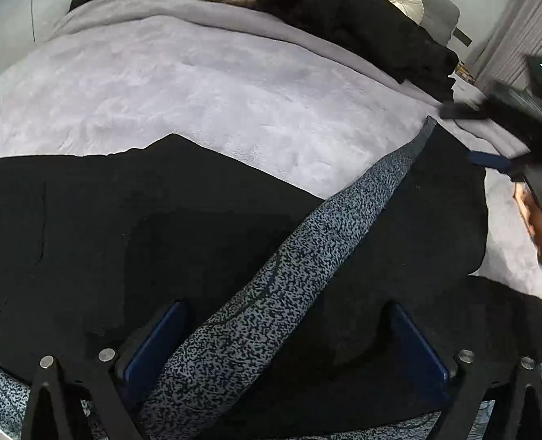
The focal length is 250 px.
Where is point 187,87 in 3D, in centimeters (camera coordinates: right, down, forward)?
(-8.4, -13.3, 21.5)

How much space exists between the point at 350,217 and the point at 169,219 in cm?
11.0

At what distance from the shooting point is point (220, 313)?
108 mm

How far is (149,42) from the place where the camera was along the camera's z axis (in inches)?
10.08

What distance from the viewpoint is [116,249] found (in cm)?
11.9

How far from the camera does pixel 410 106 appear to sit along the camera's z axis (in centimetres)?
32.5

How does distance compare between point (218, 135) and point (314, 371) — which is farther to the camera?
point (218, 135)

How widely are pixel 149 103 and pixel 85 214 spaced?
0.414 ft

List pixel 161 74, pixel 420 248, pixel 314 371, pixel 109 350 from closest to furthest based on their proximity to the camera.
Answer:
pixel 109 350
pixel 314 371
pixel 420 248
pixel 161 74

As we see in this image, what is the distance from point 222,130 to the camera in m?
0.190

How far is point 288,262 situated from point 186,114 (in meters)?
0.154

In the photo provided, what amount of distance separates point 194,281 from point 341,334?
8.3 centimetres

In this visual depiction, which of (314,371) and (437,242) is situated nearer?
(314,371)

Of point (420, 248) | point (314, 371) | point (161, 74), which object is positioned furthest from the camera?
point (161, 74)

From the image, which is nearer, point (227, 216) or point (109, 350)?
point (109, 350)

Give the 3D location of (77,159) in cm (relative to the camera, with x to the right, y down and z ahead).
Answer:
(-14.1, -4.6, 13.8)

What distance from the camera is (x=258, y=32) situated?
33.4 centimetres

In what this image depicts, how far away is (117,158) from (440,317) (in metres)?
0.252

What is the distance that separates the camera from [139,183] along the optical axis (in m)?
0.141

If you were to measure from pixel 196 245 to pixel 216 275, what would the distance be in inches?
0.79

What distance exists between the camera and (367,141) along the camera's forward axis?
23.4 centimetres

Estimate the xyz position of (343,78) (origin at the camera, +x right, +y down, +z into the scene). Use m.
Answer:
(0.098, -0.201, 0.301)

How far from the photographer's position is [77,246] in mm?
113
